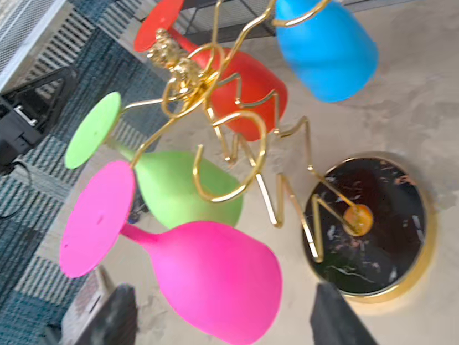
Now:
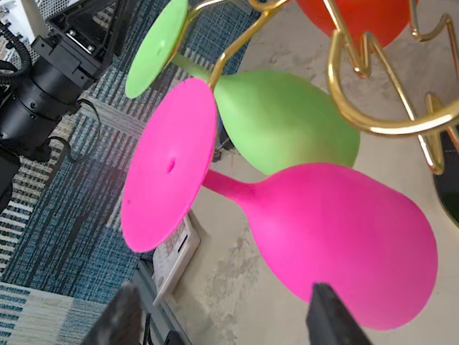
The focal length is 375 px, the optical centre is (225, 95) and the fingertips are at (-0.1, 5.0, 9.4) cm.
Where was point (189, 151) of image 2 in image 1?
[114, 209]
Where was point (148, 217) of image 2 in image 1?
[81, 255]
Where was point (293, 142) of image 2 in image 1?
[191, 205]
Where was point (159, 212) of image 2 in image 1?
[89, 251]
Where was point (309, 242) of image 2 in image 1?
[194, 278]
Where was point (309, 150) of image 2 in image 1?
[203, 211]
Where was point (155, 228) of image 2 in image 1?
[85, 262]
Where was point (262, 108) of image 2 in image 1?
[170, 179]
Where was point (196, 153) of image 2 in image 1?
[118, 210]
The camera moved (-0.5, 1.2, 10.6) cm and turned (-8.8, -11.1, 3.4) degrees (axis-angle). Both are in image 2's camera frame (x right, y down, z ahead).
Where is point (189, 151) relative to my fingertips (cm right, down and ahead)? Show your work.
Match in image 1: (114, 209)
Lens distortion: small
Without the rotation = (114, 209) rotated by (8.8, 11.1, -3.4) degrees = (197, 149)
Disparity in x = 197 - 189 = 8 px, too small to triangulate
Depth ~ 16.3 cm
Right of the camera = (x - centre x) * depth / focal length = (189 - 225) * 16.3 / 375 = -1.6 cm
Down from the camera = (y - centre y) * depth / focal length = (151 - 95) * 16.3 / 375 = 2.4 cm
Offset = (right, down, depth) - fingertips = (-1.6, 2.4, 16.3) - (-0.1, 5.0, 9.4) = (-1.5, -2.6, 6.9) cm
Between the fingers? no
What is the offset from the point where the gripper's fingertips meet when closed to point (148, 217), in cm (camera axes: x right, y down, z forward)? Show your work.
Match in image 1: (81, 255)
Lens distortion: small, but non-square pixels can throw off triangulation
Depth ~ 16.2 cm
Right of the camera ~ -3.3 cm
Down from the camera ~ 4.9 cm
Offset = (right, down, depth) - fingertips = (-3.3, 4.9, 16.2) - (-0.1, 5.0, 9.4) = (-3.2, -0.1, 6.8) cm
Between the fingers? no
